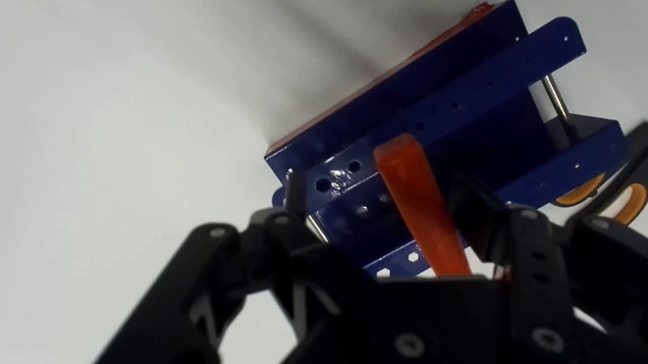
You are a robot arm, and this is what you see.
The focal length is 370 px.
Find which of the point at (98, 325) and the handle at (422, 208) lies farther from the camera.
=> The point at (98, 325)
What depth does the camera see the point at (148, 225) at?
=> 35 cm
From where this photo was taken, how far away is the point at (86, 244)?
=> 35 cm
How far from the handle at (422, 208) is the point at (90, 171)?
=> 31 cm
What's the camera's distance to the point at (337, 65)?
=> 31 cm
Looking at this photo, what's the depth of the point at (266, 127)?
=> 32 cm
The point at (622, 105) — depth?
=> 31 cm
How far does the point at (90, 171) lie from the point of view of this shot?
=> 34 cm
